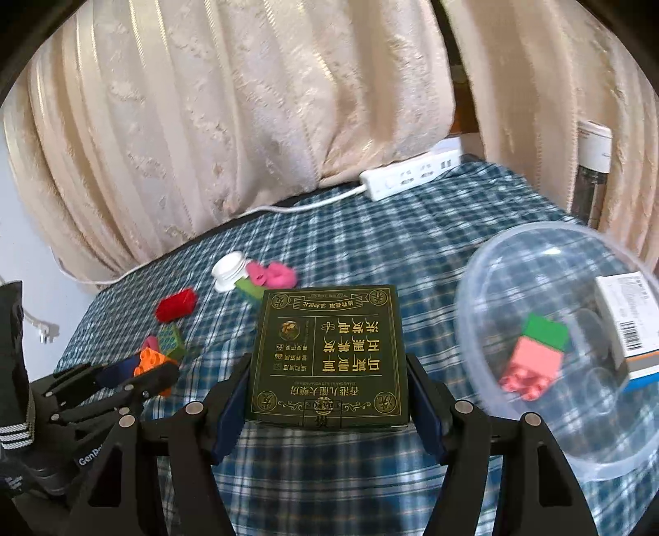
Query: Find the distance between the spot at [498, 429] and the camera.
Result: Estimated at 6.2 centimeters.
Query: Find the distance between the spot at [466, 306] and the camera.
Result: Estimated at 15.1 centimeters.
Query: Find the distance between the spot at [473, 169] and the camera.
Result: Estimated at 35.0 centimeters.
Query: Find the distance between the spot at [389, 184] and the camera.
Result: Estimated at 36.5 centimeters.
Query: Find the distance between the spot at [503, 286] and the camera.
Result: Estimated at 18.8 centimeters.
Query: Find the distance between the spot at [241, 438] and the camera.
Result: Estimated at 16.3 centimeters.
